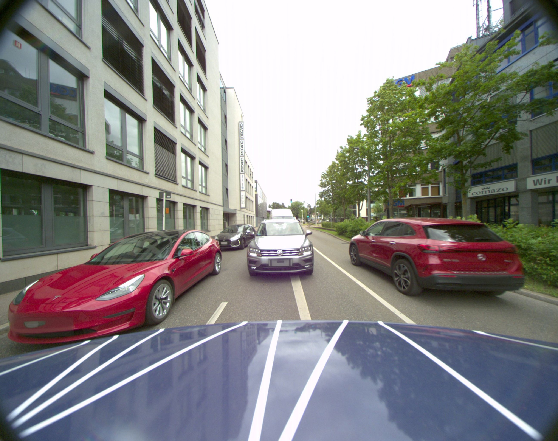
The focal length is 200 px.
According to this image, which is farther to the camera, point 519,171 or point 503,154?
point 503,154

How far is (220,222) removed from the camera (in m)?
19.8

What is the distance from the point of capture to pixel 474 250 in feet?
9.02

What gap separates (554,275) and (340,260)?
5.97m

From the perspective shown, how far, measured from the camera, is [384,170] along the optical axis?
852 inches

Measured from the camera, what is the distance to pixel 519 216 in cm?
1259

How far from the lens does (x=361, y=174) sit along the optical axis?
2573 centimetres

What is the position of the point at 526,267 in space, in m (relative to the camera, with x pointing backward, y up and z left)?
(-2.34, -0.53, -2.95)

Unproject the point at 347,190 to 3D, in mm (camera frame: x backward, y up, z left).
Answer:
(-33019, 5356, -11447)

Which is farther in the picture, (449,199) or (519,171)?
(449,199)

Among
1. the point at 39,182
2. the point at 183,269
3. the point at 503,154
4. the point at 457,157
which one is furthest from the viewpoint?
the point at 503,154

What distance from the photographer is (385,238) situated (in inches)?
193

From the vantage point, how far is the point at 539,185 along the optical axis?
451 inches

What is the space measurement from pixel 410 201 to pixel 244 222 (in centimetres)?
2535

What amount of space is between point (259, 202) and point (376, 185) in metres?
39.1

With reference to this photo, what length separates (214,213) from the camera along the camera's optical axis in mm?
18084

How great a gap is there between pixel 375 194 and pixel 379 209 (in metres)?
33.3

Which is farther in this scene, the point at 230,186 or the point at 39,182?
the point at 230,186

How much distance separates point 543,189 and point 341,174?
775 inches

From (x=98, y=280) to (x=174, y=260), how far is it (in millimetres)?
1122

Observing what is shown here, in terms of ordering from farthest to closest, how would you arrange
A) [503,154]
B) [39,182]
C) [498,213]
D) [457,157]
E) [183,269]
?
1. [498,213]
2. [503,154]
3. [457,157]
4. [39,182]
5. [183,269]

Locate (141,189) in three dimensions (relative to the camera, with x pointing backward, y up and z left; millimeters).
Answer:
(-8656, 1461, 6145)

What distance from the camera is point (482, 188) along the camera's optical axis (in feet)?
48.2
